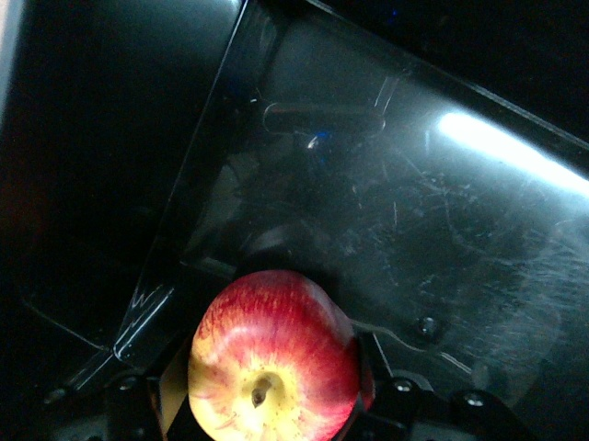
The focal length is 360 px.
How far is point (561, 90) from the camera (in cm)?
14.9
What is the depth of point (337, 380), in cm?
12.9
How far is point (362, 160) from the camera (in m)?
0.167
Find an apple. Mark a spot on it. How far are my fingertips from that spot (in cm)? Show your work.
Where the fingertips would meet: pixel (275, 359), depth ~ 16.4 cm
Apple: pixel (272, 366), depth ~ 12.8 cm
Forward = object depth - fingertip depth = 12.8 - 16.4 = -3.6 cm
Right of the fingertips ~ 0.1 cm
Down from the fingertips ~ -1.1 cm
Distance = sqrt(forward**2 + right**2 + down**2) = sqrt((-3.6)**2 + 0.1**2 + (-1.1)**2) = 3.8 cm
